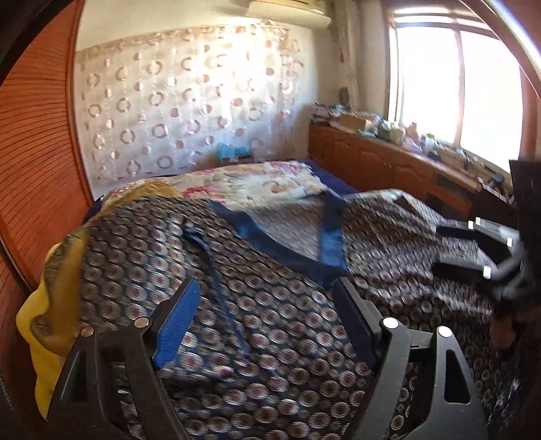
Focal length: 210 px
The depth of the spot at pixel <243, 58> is 146 cm.
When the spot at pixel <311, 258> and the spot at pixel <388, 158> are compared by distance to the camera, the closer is the spot at pixel <311, 258>.
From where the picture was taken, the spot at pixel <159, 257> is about 19 cm away.
